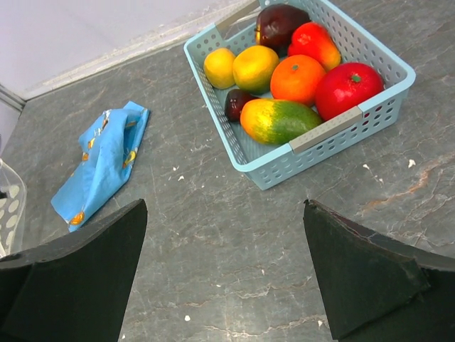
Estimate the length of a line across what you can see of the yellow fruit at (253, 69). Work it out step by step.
Real size ≈ 7.1 cm
Edges: (246, 91), (262, 46)
Size in pixels = √((262 - 246)² + (91 - 46)²) = 48 px
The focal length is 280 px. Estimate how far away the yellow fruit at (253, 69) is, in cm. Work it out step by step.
Depth = focal length × real size / size in pixels = 280 × 7.1 / 48 = 41.4 cm
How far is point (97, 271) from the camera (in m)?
0.094
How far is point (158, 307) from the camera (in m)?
0.362
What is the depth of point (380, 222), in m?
0.302
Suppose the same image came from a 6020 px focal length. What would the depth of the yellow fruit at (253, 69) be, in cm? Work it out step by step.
Depth = focal length × real size / size in pixels = 6020 × 7.1 / 48 = 890.5 cm
